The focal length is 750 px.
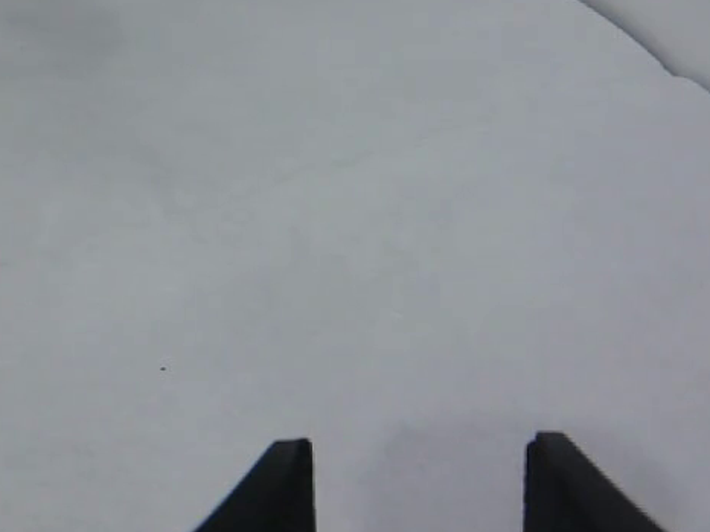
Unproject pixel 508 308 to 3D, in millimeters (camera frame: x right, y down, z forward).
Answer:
(59, 16, 284)

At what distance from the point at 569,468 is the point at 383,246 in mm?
211

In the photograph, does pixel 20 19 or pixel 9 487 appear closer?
pixel 9 487

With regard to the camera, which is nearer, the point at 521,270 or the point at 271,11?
the point at 521,270

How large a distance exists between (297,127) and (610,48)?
0.594 feet

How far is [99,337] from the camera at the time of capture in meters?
0.281

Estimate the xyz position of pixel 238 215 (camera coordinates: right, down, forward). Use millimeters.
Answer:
(-49, -21, 323)

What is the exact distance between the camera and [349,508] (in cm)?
23.2

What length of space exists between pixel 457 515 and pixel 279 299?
0.107 meters

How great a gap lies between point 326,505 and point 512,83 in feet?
0.804

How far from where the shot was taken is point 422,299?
0.289 metres

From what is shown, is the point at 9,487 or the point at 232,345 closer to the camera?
the point at 9,487

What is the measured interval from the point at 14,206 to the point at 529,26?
0.282 meters

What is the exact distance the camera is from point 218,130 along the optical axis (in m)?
0.363

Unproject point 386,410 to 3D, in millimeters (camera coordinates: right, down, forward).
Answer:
(11, 49, 256)

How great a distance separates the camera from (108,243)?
31.3 cm

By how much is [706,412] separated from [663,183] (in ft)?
0.394

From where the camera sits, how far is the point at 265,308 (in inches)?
11.32

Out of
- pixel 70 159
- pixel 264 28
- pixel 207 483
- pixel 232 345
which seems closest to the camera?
pixel 207 483

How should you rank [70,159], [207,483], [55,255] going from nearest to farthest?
[207,483] → [55,255] → [70,159]

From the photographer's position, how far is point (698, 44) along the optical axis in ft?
1.149

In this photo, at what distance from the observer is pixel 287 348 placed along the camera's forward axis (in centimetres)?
27.4

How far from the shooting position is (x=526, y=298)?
0.288m
